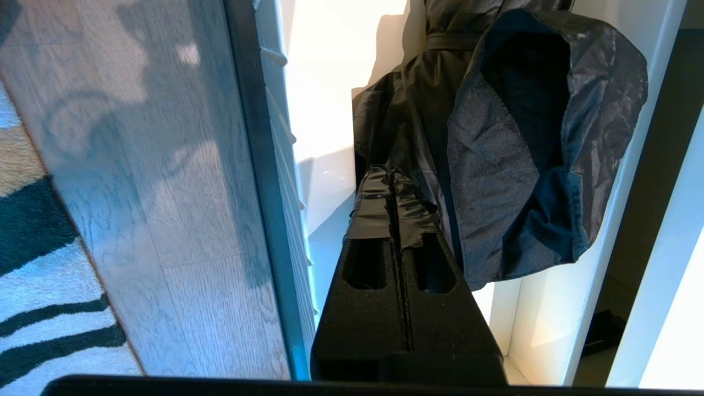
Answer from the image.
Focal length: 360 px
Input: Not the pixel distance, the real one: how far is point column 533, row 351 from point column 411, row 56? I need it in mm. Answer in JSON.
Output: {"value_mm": 292}
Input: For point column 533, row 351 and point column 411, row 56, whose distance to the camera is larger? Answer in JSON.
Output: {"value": "point column 533, row 351"}
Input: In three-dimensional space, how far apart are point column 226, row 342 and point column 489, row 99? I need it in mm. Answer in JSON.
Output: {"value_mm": 609}
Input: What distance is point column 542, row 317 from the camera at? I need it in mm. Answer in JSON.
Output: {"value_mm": 313}
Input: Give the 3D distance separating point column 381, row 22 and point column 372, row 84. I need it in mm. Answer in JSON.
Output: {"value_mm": 36}
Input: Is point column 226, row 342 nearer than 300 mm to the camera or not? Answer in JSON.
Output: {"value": false}
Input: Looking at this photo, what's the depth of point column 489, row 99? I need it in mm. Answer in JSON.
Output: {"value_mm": 171}
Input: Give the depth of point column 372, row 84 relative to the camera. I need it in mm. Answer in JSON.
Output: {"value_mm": 217}
